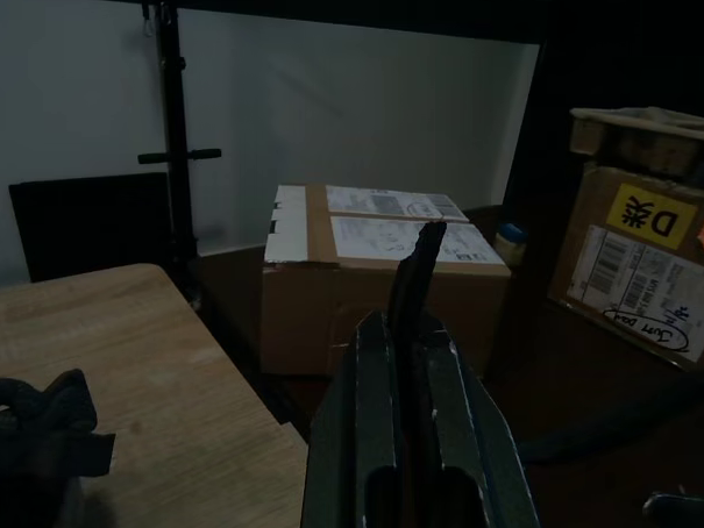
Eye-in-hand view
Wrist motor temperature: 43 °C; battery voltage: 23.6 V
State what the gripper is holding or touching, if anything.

A thin, dark strip of something

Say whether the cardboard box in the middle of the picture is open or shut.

The cardboard box is shut.

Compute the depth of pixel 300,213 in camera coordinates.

about 0.481 metres

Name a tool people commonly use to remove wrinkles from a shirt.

A clothes iron

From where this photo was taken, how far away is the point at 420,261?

about 0.090 metres

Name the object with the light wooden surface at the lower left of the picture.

It is a wooden table.

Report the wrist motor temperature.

The wrist motor temperature is 43 °C.

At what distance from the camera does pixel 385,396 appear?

about 0.076 metres

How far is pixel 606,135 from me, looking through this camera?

about 0.532 metres

